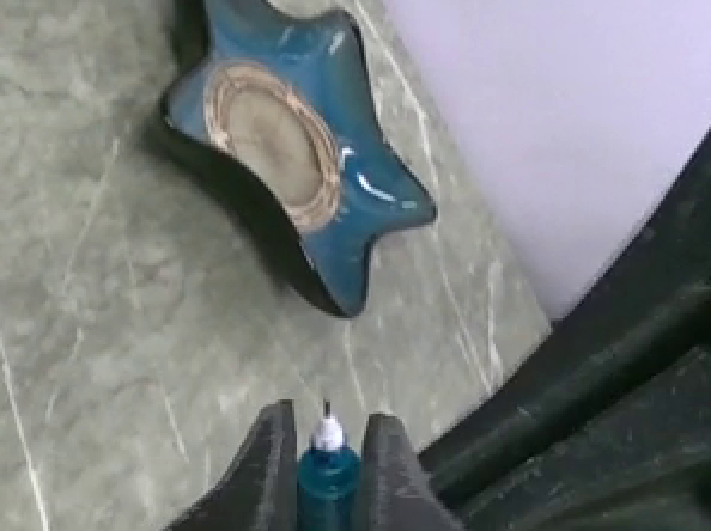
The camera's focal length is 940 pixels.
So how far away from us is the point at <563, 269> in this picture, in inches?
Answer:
31.3
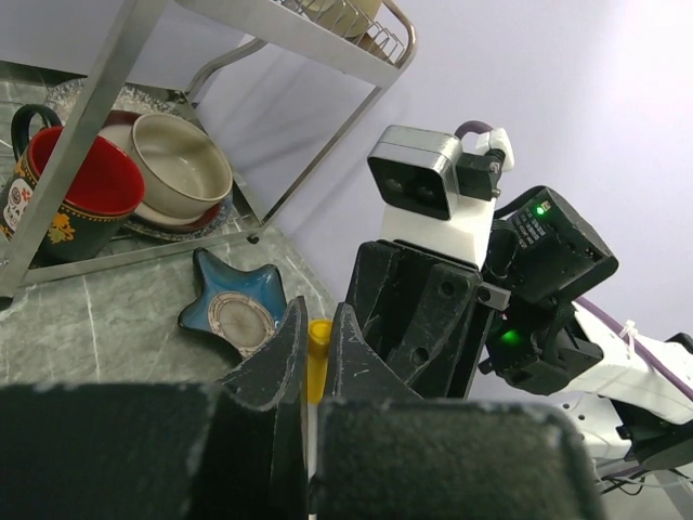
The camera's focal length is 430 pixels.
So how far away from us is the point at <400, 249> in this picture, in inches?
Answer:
8.5
